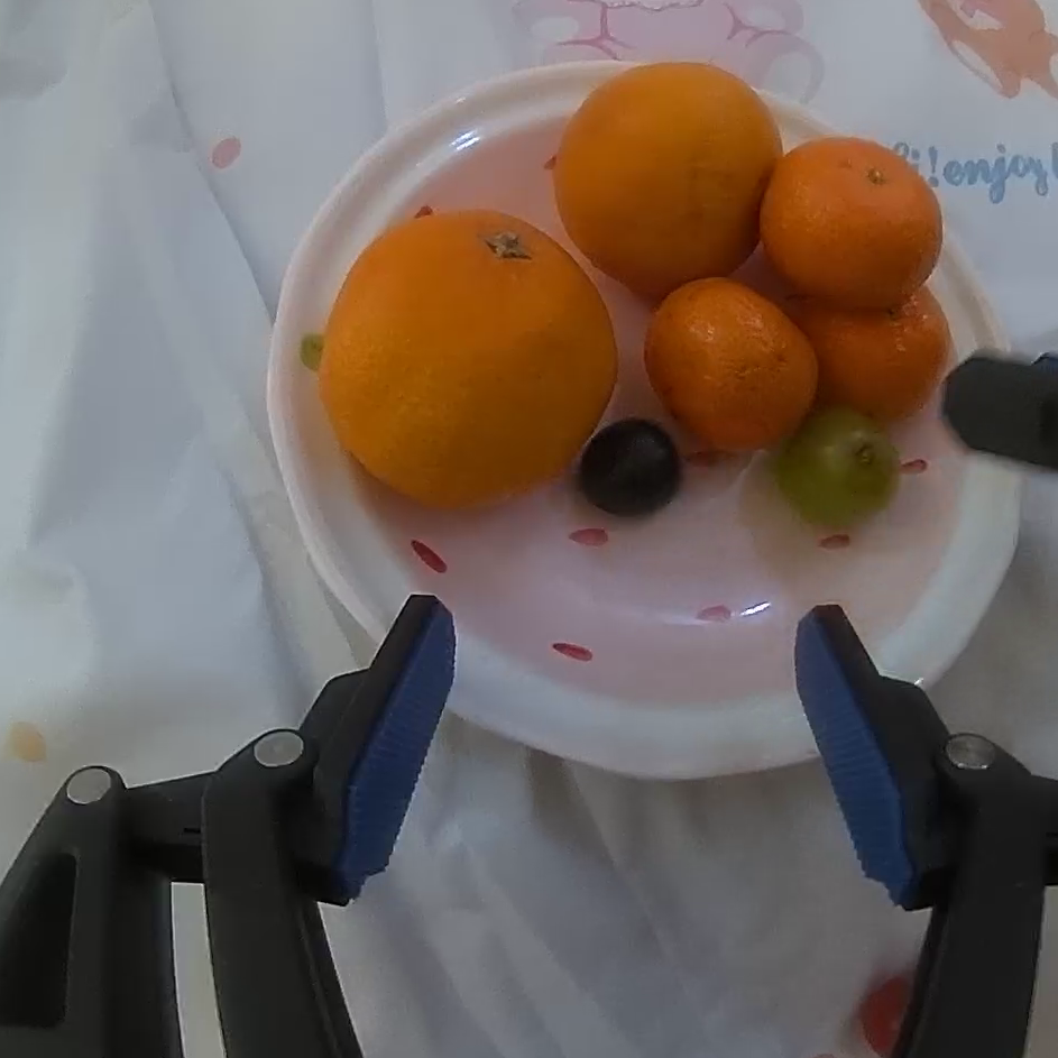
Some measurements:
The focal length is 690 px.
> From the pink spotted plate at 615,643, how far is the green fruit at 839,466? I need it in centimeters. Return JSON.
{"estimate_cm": 6.7}
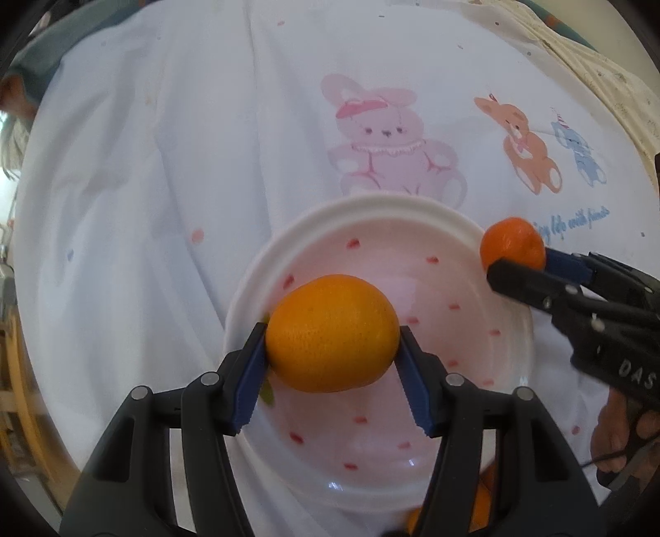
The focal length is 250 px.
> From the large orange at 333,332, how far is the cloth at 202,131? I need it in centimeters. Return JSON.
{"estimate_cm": 18.7}
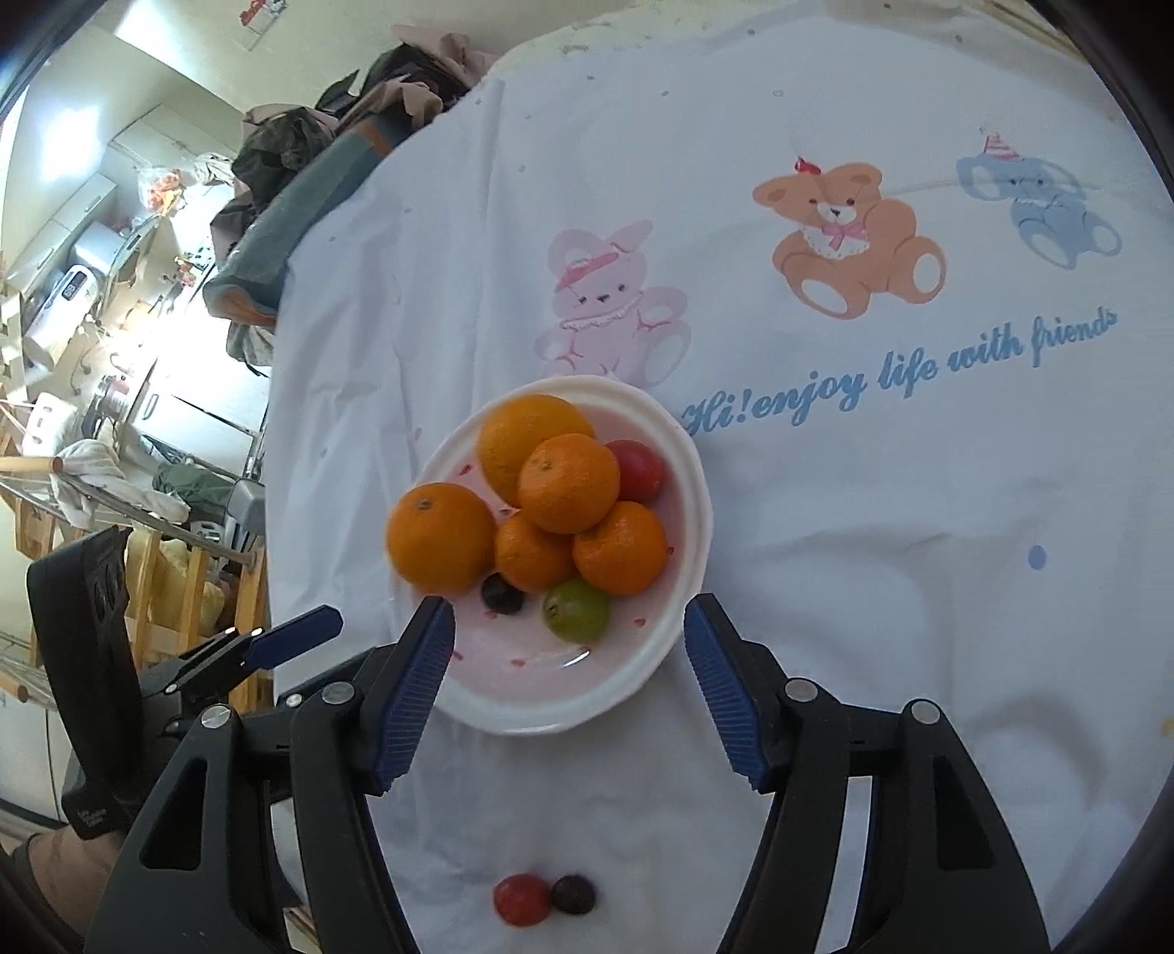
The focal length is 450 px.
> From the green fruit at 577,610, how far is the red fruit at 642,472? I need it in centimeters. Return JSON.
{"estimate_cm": 7.0}
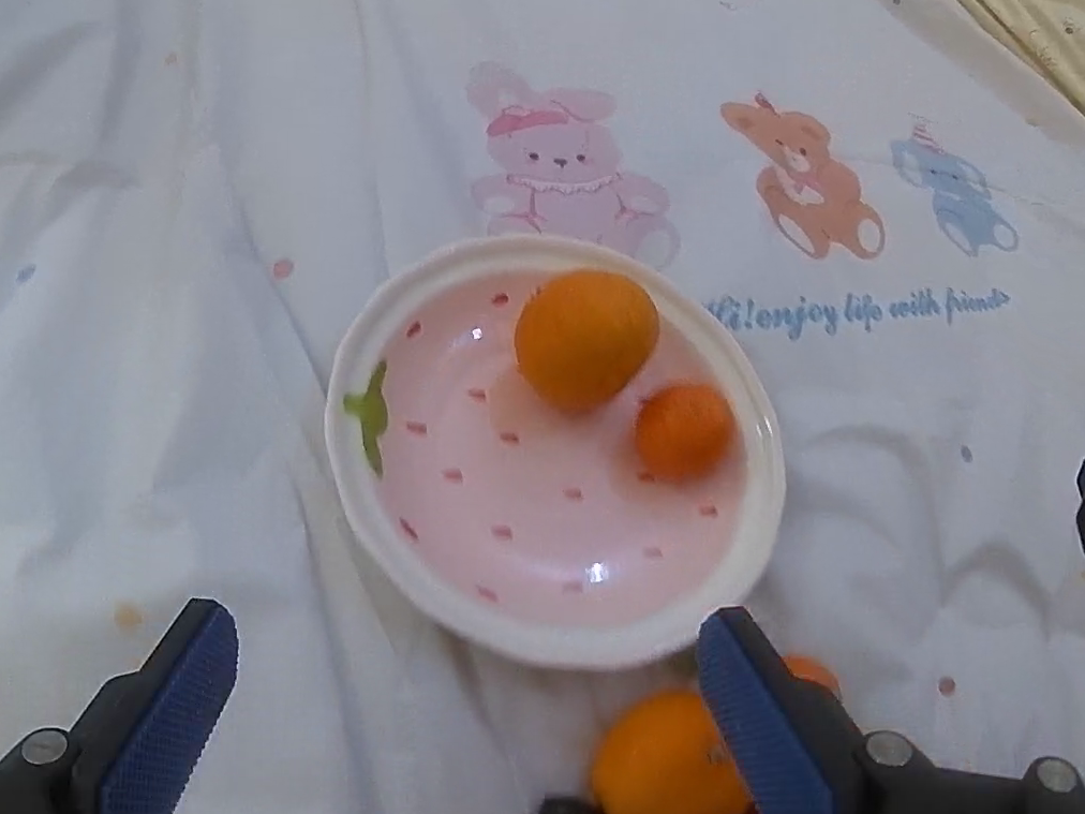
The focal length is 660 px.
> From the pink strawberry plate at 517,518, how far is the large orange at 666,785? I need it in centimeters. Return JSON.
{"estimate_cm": 12.2}
